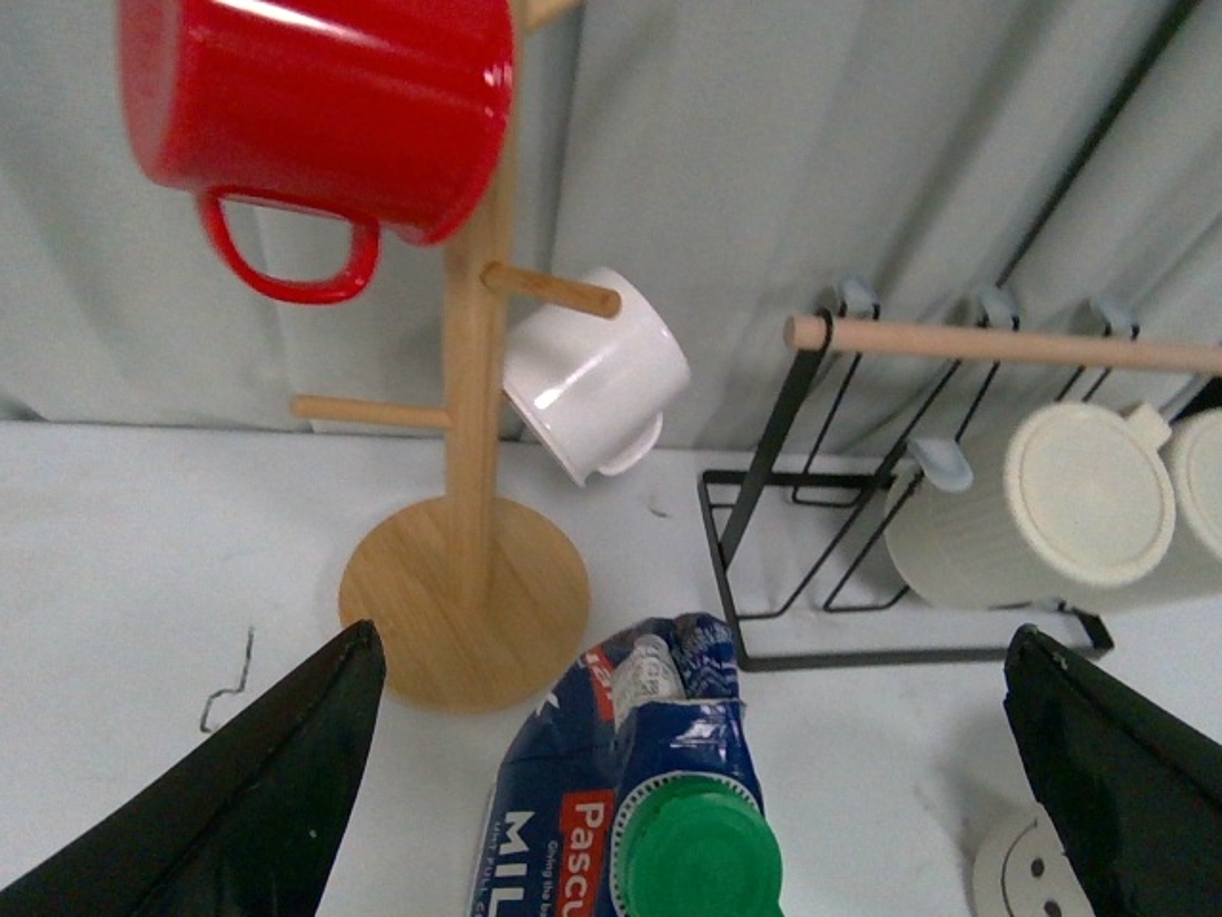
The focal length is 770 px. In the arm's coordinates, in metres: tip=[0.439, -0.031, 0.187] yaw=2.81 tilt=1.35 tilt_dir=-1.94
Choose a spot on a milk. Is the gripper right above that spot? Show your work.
Milk: pixel (638, 805)
Spot straight below the gripper: (595, 822)
Error right in the picture: about 0.007 m
Error up in the picture: about 0.001 m
Picture right, in the arm's axes = (cos(yaw), sin(yaw)) = (cos(2.81), sin(2.81)) = (-0.946, 0.326)
Picture up, in the arm's axes = (-sin(yaw), cos(yaw)) = (-0.326, -0.946)
Move = error right * picture right + error up * picture up = 0.007 * (-0.946, 0.326) + 0.001 * (-0.326, -0.946) = (-0.007, 0.001) m
Target = tip + move = (0.439, -0.031) + (-0.007, 0.001) = (0.432, -0.030) m
Length of the move = sqrt((-0.007)^2 + 0.001^2) = 0.007 m
Lined up (within 0.02 m)? 0.007 < 0.02, so yes
